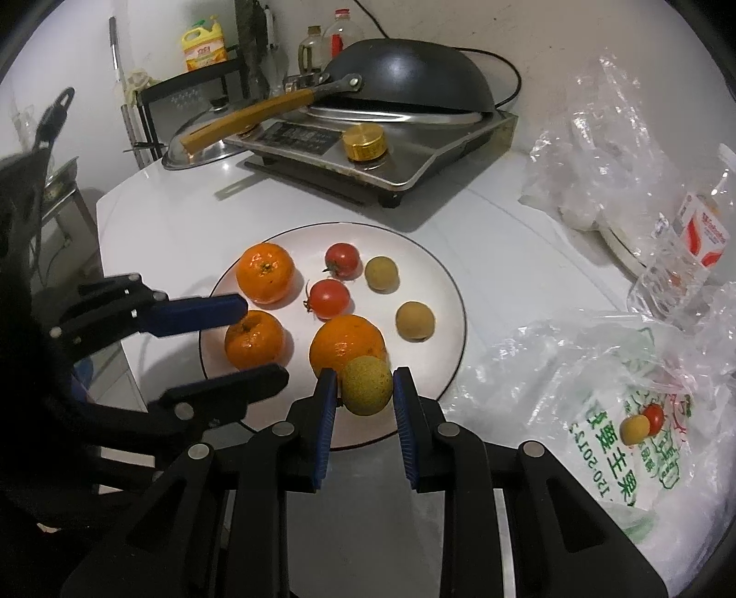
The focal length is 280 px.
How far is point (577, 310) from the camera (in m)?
0.19
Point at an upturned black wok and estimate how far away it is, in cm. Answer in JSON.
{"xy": [405, 74], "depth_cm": 28.4}
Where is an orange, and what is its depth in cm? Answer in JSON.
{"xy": [345, 343], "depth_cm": 14.2}
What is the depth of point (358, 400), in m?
0.11
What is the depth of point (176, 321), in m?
0.12
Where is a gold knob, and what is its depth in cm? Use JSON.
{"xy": [364, 141], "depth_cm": 21.6}
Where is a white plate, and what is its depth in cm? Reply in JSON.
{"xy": [428, 276], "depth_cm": 20.3}
